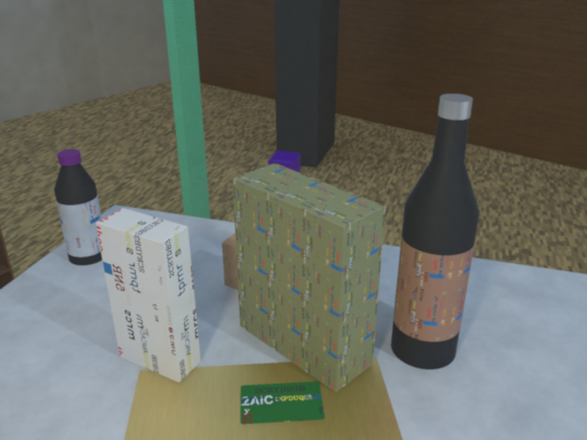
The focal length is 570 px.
Which one is closer to the lens, the box at (308,270) or the bottle at (78,209), in this image?
the box
depth from camera for the card at (281,402)
A rough figure will do.
60 cm
Any idea how far the bottle at (78,209) is from the card at (281,402)? A rough figure will do.
41 cm
Okay, the spot at (163,291) versus the spot at (249,281): which one's closer to the camera?
the spot at (163,291)
Say the depth of the spot at (225,259). A rough figure will do.
77 cm
Tell me the distance from the viewpoint to the spot at (436,364). A rough figure will do.
64 cm
From the camera, how far is the spot at (133,308)? A rough figure will do.
61 cm
